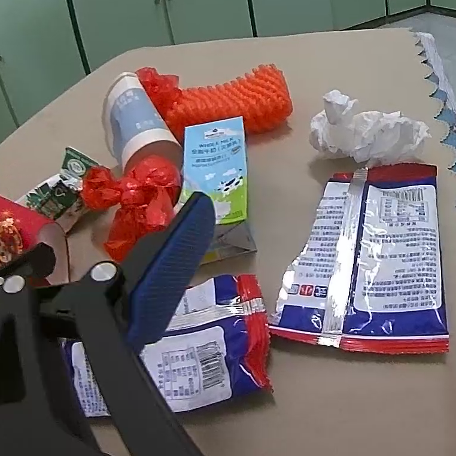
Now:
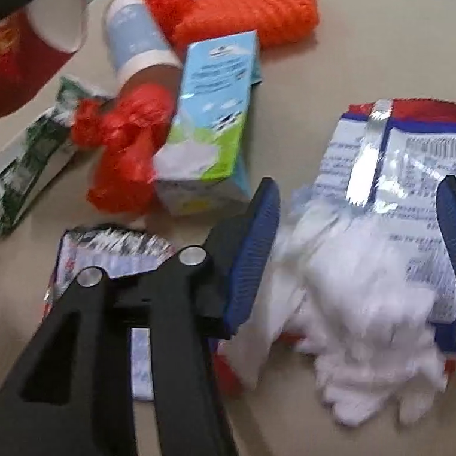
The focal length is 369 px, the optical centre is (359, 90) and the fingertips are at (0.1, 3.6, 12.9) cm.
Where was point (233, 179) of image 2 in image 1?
[244, 226]
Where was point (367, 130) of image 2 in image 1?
[350, 187]
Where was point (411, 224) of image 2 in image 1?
[396, 248]
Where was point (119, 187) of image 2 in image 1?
[138, 238]
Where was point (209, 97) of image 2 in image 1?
[210, 168]
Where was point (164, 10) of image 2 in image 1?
[156, 99]
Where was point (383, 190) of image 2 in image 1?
[368, 226]
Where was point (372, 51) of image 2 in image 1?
[341, 132]
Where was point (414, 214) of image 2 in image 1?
[395, 239]
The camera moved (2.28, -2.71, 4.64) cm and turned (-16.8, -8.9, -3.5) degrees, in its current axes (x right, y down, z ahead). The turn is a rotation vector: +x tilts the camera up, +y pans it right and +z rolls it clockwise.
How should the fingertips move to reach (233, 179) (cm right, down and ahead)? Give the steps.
In image 1: (244, 226)
Lens distortion: too large to triangulate
Depth ~ 15.3 cm
Right of the camera ~ -5.6 cm
Down from the camera ~ 4.0 cm
From the fingertips = (right, down, depth) - fingertips = (-5.6, 4.0, 15.3) - (0.1, 3.6, 12.9) = (-5.7, 0.4, 2.4) cm
Between the fingers? no
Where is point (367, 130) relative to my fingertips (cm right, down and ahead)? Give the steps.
In image 1: (350, 187)
Lens distortion: small
With the camera's turn undone = (350, 187) rotated by (16.8, 8.9, 3.5) degrees = (405, 78)
Shift in y = 78 - 130 = -52 px
Pixels from centre = 78 - 90 = -12 px
Depth = (focal length * move down - pixels from centre * move ahead) / shift = (369 * (-2.71) - (-12) * 4.64) / (-52) = (-999.99 - (-55.68)) / (-52) = -944.31 / (-52) = 18.2 cm
Right of the camera = (x - centre x) * depth / focal length = (367 - 359) * 18.2 / 369 = 0.4 cm
Down from the camera = (y - centre y) * depth / focal length = (130 - 90) * 18.2 / 369 = 2.0 cm
From the fingertips = (right, down, depth) - fingertips = (0.4, 2.0, 18.2) - (0.1, 3.6, 12.9) = (0.3, -1.6, 5.3) cm
Between the fingers? no
